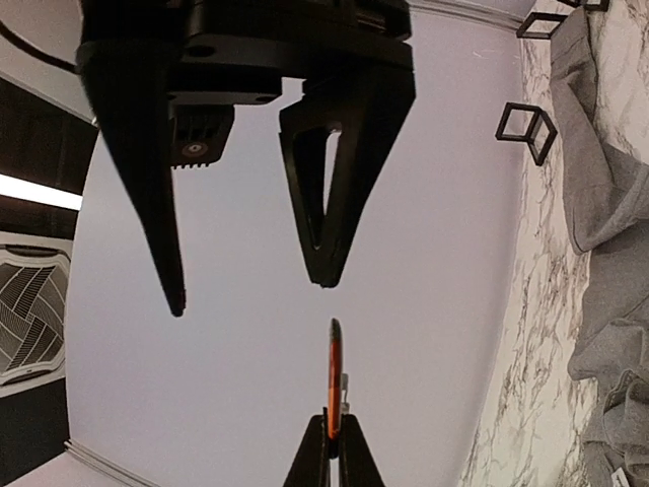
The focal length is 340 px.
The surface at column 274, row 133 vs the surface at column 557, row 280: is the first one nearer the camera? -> nope
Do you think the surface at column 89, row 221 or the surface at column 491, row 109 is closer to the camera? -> surface at column 491, row 109
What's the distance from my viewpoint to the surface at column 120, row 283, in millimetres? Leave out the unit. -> 656
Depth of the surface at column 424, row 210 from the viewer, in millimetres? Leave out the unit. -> 591
